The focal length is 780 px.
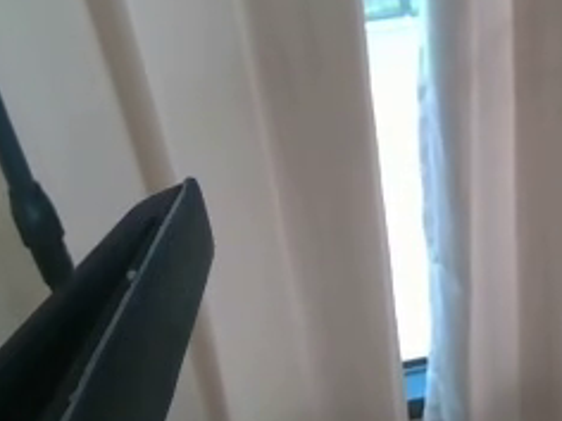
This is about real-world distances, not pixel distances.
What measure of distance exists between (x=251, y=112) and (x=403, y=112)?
0.597 ft

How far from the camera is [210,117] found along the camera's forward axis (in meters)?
0.897

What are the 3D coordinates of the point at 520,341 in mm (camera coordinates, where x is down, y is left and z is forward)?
(202, -368, 1153)

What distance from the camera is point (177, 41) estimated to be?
840 mm

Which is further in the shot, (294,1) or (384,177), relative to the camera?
(384,177)

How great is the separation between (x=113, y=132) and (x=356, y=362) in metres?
0.471

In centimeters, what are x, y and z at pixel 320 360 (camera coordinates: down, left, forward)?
(21.9, -6.1, 114.5)

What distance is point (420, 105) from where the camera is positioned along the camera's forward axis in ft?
2.930

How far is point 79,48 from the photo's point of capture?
85.7 centimetres

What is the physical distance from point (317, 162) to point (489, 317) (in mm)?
347

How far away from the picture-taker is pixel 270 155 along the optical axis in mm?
956

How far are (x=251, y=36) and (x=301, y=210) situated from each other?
0.230m

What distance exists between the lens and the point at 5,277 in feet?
3.453

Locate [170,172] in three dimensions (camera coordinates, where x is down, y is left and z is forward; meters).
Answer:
(-0.041, 0.115, 0.900)

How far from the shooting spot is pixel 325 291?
1.060 m

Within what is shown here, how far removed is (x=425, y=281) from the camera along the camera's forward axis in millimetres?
1134

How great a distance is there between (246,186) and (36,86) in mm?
245

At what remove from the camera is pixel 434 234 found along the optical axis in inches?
39.19

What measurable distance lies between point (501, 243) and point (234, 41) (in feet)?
1.421
